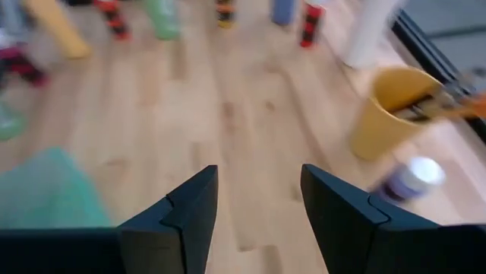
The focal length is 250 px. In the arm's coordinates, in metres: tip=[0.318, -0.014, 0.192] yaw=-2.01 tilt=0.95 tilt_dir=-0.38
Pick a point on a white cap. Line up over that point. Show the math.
White cap: at (422, 175)
Spot straight below the gripper: (265, 253)
Error right in the picture ≈ 0.142 m
Error up in the picture ≈ 0.047 m
Picture right, in the arm's axes = (cos(yaw), sin(yaw)) = (cos(-2.01), sin(-2.01)) = (-0.425, -0.905)
Picture up, in the arm's axes = (-sin(yaw), cos(yaw)) = (0.905, -0.425)
Move = error right × picture right + error up × picture up = 0.142 × (-0.425, -0.905) + 0.047 × (0.905, -0.425) = (-0.018, -0.148) m
Target = tip + move = (0.318, -0.014) + (-0.018, -0.148) = (0.300, -0.162) m
Distance to move = √((-0.018)² + (-0.148)²) = 0.149 m
Already lined up (within 0.02 m)? 0.149 ≥ 0.02, so no
